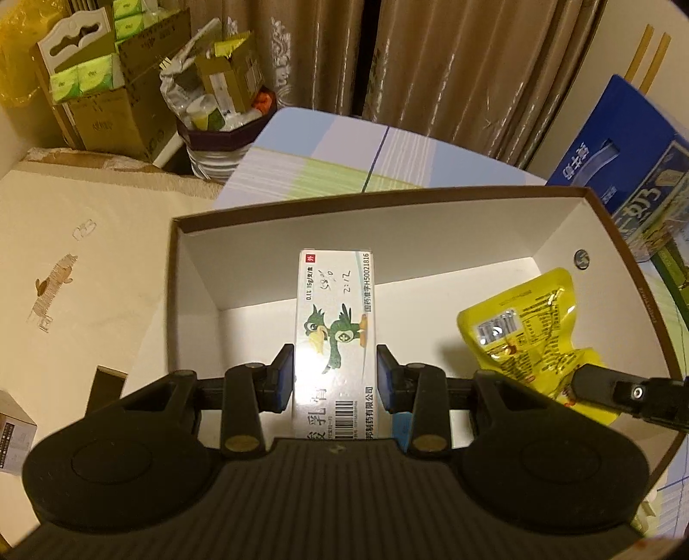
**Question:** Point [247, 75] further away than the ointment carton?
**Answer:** Yep.

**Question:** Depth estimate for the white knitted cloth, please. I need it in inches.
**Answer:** Not in the image.

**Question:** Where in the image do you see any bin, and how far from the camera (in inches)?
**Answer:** [220, 142], 27.0 in

